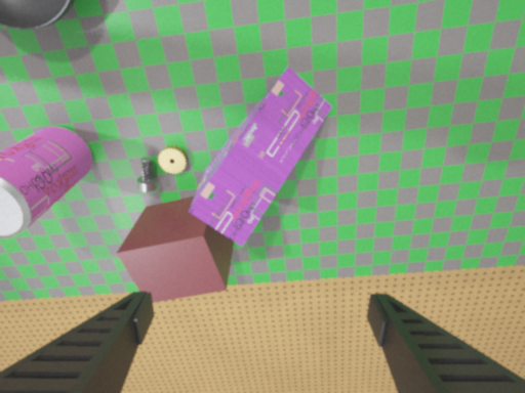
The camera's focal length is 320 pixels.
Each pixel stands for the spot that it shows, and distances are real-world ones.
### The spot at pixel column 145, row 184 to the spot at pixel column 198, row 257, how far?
110 mm

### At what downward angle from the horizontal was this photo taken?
60 degrees

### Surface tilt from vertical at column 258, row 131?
56 degrees

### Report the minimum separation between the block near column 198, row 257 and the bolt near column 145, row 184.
26 mm

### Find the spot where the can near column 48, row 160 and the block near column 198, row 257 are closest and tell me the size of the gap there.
76 mm

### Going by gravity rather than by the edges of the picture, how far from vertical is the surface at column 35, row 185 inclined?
0 degrees

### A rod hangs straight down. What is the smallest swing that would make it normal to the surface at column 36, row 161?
90 degrees

